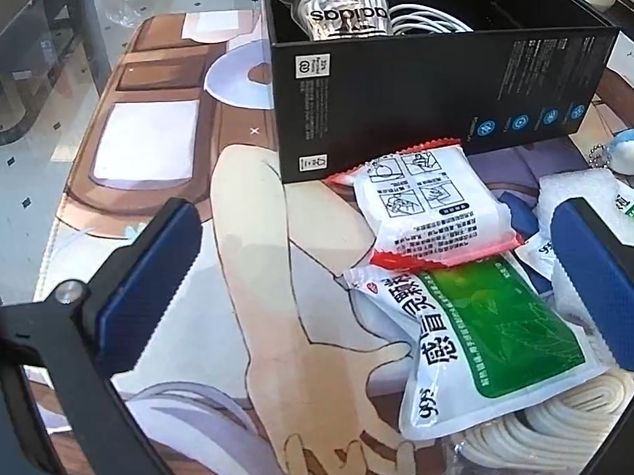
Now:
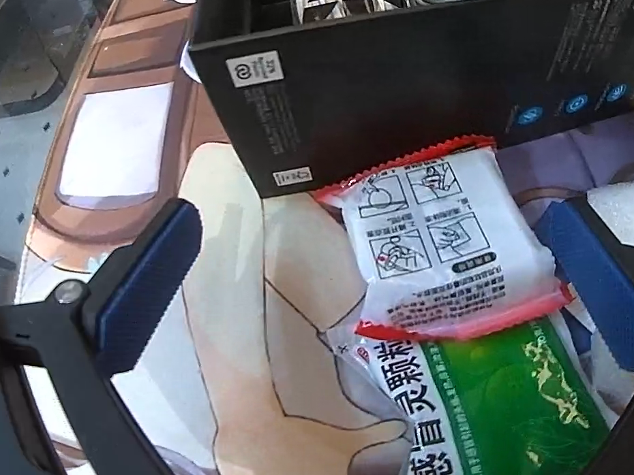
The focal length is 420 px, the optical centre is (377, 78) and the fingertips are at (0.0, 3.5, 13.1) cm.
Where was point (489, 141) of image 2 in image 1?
[457, 142]
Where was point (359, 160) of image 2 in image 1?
[361, 154]
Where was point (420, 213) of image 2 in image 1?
[413, 180]
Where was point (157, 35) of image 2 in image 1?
[178, 64]
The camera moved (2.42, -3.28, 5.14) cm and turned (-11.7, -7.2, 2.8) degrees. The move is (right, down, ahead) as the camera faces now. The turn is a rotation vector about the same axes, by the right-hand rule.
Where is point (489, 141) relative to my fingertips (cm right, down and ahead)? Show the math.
Same point in image 1: (457, 142)
Lens distortion: small
Without the rotation = (457, 142) rotated by (11.7, 7.2, -2.8) degrees = (513, 51)
Shift in y = 51 - 141 = -90 px
Pixels from centre = 51 - 78 = -27 px
Depth = (focal length * move down - pixels from centre * move ahead) / shift = (420 * (-3.28) - (-27) * 5.14) / (-90) = (-1377.6 - (-138.78)) / (-90) = -1238.82 / (-90) = 13.8 cm
Right of the camera = (x - centre x) * depth / focal length = (489 - 377) * 13.8 / 420 = 3.7 cm
Down from the camera = (y - centre y) * depth / focal length = (141 - 78) * 13.8 / 420 = 2.1 cm
Offset = (right, down, depth) - fingertips = (3.7, 2.1, 13.8) - (0.0, 3.5, 13.1) = (3.7, -1.4, 0.7) cm
Between the fingers? maybe
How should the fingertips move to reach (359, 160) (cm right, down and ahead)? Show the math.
Same point in image 1: (361, 154)
Lens distortion: small
Without the rotation = (361, 154) rotated by (11.7, 7.2, -2.8) degrees = (415, 67)
Shift in y = 67 - 160 = -93 px
Pixels from centre = 67 - 78 = -11 px
Depth = (focal length * move down - pixels from centre * move ahead) / shift = (420 * (-3.28) - (-11) * 5.14) / (-93) = (-1377.6 - (-56.54)) / (-93) = -1321.06 / (-93) = 14.2 cm
Right of the camera = (x - centre x) * depth / focal length = (359 - 377) * 14.2 / 420 = -0.6 cm
Down from the camera = (y - centre y) * depth / focal length = (160 - 78) * 14.2 / 420 = 2.8 cm
Offset = (right, down, depth) - fingertips = (-0.6, 2.8, 14.2) - (0.0, 3.5, 13.1) = (-0.6, -0.7, 1.1) cm
Between the fingers? maybe
